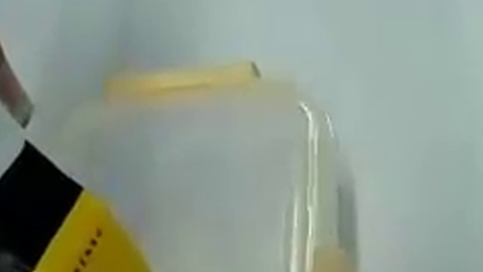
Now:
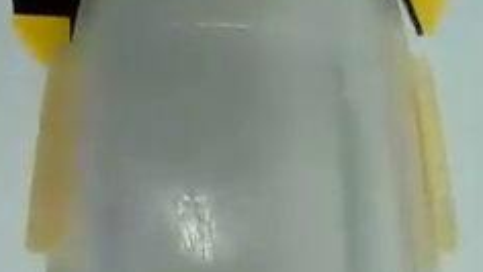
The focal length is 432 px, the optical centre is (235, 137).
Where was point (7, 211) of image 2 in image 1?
hidden
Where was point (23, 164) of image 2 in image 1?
hidden
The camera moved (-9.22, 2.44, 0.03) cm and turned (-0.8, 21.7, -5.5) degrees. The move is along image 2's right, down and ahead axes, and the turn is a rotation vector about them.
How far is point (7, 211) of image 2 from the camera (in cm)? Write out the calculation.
In image 1: hidden, so can't triangulate
Depth: about 17.3 cm
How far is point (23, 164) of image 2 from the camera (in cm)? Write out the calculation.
In image 1: hidden, so can't triangulate
Depth: about 18.1 cm
